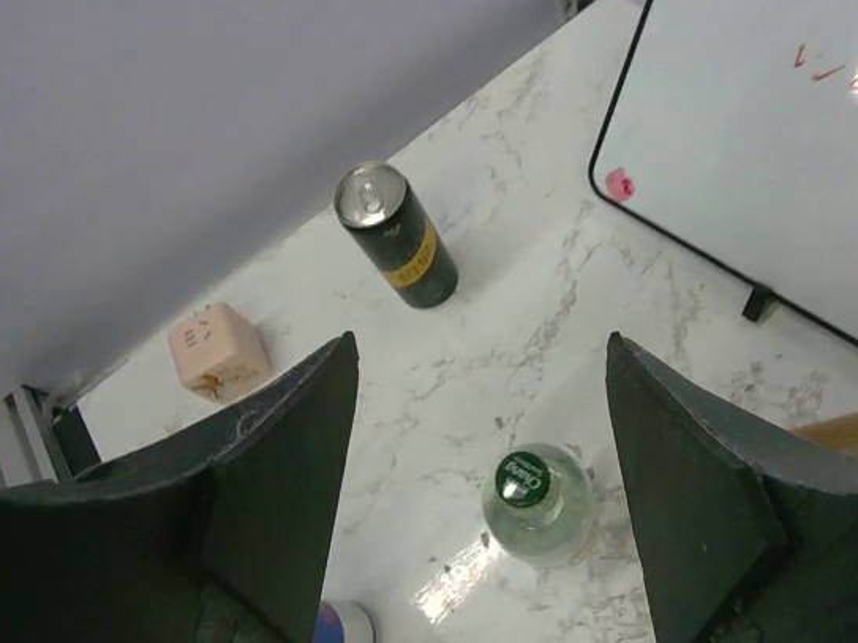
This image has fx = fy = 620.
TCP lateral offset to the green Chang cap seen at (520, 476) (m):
right: 0.02
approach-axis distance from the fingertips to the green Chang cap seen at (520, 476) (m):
0.04
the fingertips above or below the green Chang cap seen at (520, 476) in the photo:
above
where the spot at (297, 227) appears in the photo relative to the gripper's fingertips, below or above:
above
